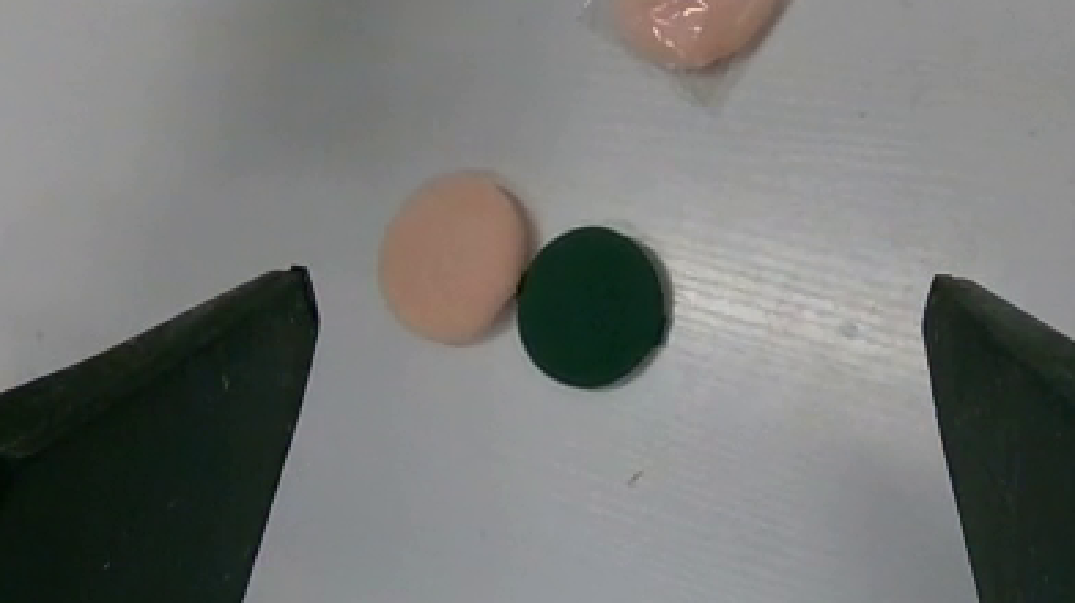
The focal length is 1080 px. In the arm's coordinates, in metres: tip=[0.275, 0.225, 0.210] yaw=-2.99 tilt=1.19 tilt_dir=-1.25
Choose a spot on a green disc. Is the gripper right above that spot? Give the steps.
Green disc: pixel (590, 311)
Going straight down, the gripper lands at: (898, 396)
Error right in the picture ≈ -0.096 m
Error up in the picture ≈ 0.029 m
Picture right, in the arm's axes = (cos(yaw), sin(yaw)) = (cos(-2.99), sin(-2.99)) = (-0.989, -0.151)
Picture up, in the arm's axes = (-sin(yaw), cos(yaw)) = (0.151, -0.989)
Move = error right × picture right + error up × picture up = -0.096 × (-0.989, -0.151) + 0.029 × (0.151, -0.989) = (0.099, -0.014) m
Target = tip + move = (0.275, 0.225) + (0.099, -0.014) = (0.374, 0.211) m
Length of the move = √(0.099² + (-0.014)²) = 0.100 m
Lined up (within 0.02 m)? 0.100 ≥ 0.02, so no
